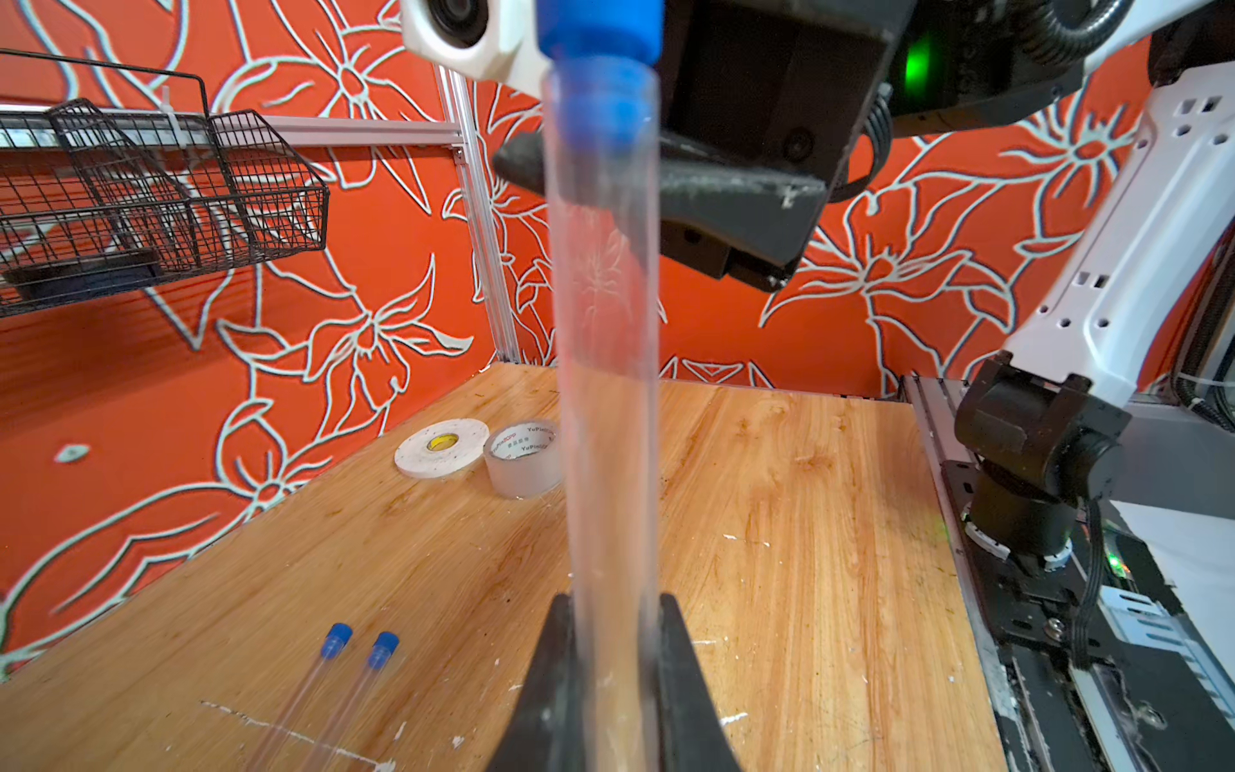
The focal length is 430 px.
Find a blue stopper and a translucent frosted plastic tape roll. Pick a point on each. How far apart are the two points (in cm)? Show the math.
Blue stopper: at (341, 634), depth ≈ 35.0 cm
Translucent frosted plastic tape roll: at (521, 448), depth ≈ 52.7 cm
Difference in the image plane ≈ 15.3 cm
Depth difference = 52.7 - 35.0 = 17.7 cm
Total distance = sqrt(difference in the image plane^2 + depth difference^2) = sqrt(15.3^2 + 17.7^2) = 23.4 cm
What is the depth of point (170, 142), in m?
0.419
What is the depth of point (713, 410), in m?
0.615
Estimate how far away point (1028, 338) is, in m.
0.333
